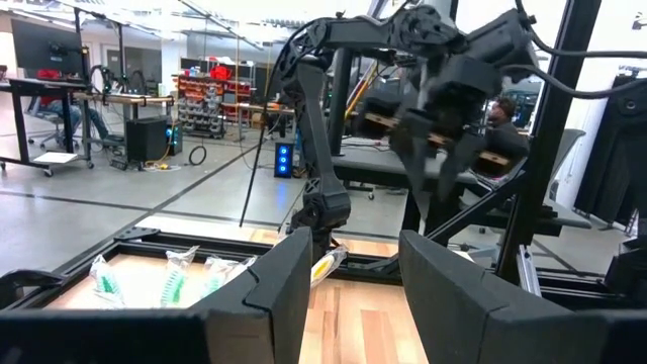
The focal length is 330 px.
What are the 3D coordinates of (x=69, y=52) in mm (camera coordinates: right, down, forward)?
(-2478, -1282, 3120)

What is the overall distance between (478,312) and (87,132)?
4.414 meters

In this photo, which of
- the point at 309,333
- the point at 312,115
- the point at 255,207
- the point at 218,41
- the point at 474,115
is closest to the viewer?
the point at 474,115

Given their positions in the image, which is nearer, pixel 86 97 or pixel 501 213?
pixel 501 213

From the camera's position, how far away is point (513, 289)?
66 mm

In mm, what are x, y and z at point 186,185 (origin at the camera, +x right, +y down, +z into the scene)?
(-1419, 4, 3312)

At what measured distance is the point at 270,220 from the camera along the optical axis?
106.09 inches

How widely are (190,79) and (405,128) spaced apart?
474.7 centimetres

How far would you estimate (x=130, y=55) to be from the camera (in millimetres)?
4437

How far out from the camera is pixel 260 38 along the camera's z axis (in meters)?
4.425

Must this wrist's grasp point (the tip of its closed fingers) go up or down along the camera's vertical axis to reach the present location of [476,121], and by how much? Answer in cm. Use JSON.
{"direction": "up", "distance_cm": 8.8}

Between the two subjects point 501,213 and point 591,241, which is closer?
point 501,213

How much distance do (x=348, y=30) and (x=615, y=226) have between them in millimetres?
4329

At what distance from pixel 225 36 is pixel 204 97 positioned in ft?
2.853

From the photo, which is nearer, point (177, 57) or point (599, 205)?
point (599, 205)

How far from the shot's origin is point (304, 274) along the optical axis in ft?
0.290

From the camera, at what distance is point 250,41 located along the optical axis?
439.9cm

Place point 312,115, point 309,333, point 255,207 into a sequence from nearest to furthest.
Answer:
point 309,333
point 312,115
point 255,207

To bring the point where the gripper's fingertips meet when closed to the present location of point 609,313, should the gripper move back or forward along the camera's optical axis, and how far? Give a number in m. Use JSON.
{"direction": "back", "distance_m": 0.074}

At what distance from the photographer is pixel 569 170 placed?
3481 millimetres

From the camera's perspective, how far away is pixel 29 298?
442 millimetres

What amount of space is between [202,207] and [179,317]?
2.959 meters

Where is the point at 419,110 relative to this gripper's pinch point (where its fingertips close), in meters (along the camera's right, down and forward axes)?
(0.091, -0.100, 0.247)

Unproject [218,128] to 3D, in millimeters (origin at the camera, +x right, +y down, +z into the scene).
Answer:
(-1563, -817, 4754)

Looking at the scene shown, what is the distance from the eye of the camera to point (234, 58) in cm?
452.1

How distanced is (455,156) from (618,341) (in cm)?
34.2

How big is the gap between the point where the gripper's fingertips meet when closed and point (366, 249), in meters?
0.616
